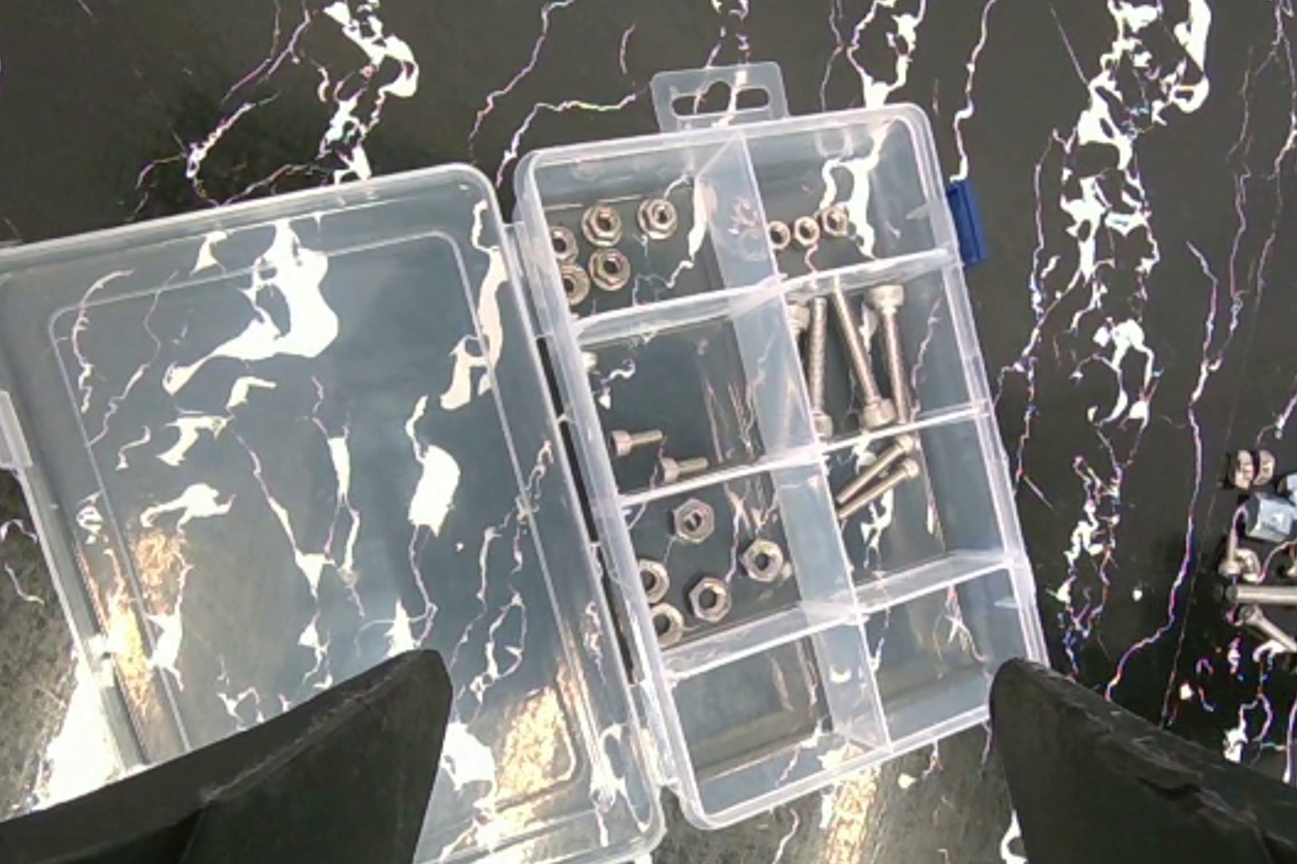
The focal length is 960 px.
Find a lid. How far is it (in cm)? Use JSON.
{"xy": [271, 412], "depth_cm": 27.1}
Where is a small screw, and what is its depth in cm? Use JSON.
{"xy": [884, 486], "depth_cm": 33.9}
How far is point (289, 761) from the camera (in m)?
0.10
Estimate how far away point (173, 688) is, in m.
0.26
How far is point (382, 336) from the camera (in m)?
0.28
